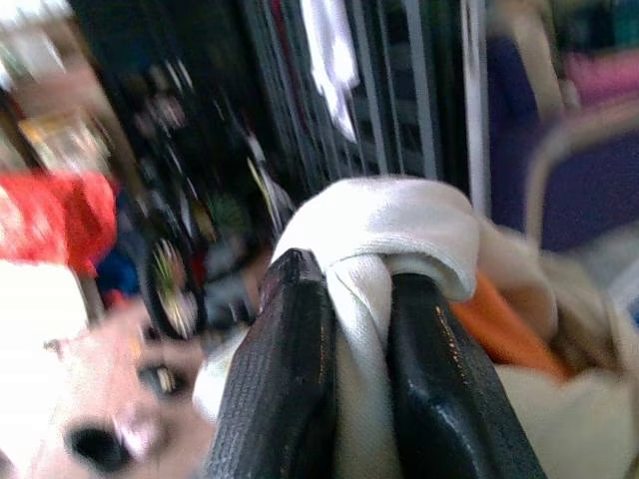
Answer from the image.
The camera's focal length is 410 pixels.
### Estimate the extra distance from the camera to the spot at pixel x=345, y=57 compared with the spot at pixel x=365, y=441. Measure in mm.
921 mm.

### Estimate the extra distance from the camera to the spot at pixel x=160, y=260 compared with the spot at pixel x=367, y=137. Measure in mm.
165 mm.

### Estimate the extra distance from the camera to the spot at pixel x=354, y=138 compared with the spot at pixel x=398, y=69. Measure in mm.
222 mm.

### Estimate how far from the lens the spot at pixel x=560, y=314 is. Measure in mm.
137 mm.

### need distance the spot at pixel x=365, y=441 to the spot at pixel x=345, y=57
Measure in mm.
1032 mm.

